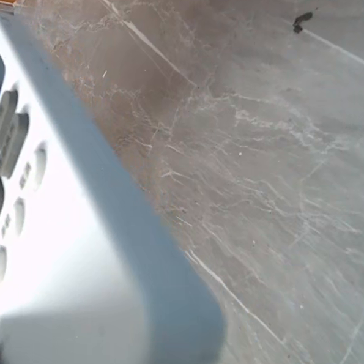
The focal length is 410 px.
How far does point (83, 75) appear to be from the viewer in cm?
47.6

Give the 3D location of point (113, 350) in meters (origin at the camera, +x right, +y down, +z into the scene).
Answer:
(-0.011, 0.023, 0.063)

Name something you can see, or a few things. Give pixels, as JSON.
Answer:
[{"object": "remote control", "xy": [75, 259]}]

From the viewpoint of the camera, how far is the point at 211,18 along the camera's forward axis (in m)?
0.309

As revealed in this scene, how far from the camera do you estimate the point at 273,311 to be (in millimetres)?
272

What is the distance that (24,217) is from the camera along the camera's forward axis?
0.088 meters

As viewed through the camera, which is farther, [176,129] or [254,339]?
[176,129]

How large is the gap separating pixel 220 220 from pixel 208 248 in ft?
0.074

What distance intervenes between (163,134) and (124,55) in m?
0.102

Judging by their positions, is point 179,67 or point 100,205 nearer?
point 100,205

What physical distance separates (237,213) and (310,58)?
0.099m

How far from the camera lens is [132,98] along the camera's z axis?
0.391m

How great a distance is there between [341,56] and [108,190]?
0.198 m

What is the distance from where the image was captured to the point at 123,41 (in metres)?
0.404

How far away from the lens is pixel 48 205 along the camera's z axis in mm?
79

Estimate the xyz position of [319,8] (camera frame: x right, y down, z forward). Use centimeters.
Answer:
(7.0, -8.9, 24.6)

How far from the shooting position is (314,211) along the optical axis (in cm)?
25.2

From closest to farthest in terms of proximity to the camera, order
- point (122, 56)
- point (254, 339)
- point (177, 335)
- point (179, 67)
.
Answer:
point (177, 335) → point (254, 339) → point (179, 67) → point (122, 56)
